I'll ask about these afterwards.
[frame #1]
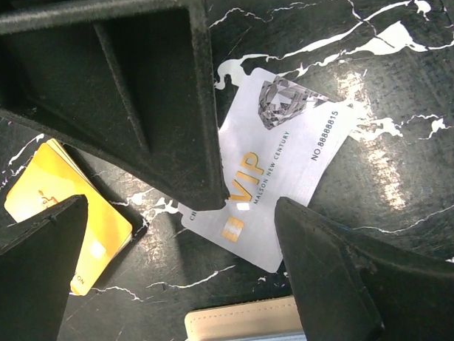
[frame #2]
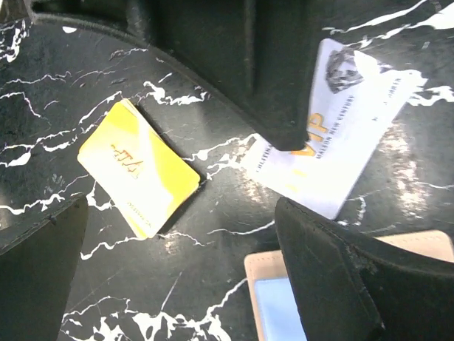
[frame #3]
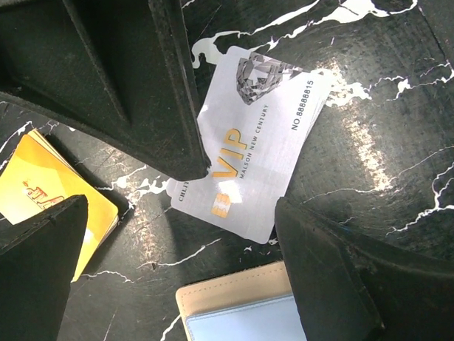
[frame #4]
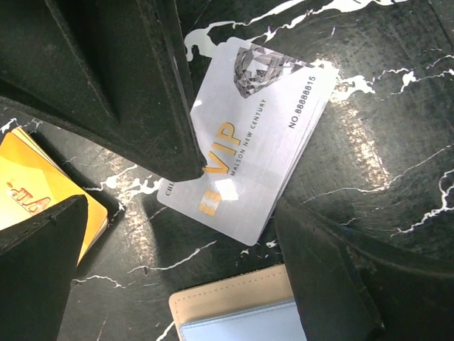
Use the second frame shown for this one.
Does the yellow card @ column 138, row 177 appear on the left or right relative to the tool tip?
left
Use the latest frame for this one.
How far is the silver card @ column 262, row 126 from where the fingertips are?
53 mm
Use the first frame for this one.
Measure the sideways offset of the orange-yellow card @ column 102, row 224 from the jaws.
left 45 mm
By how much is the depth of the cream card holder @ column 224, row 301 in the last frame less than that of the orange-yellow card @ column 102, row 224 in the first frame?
31 mm
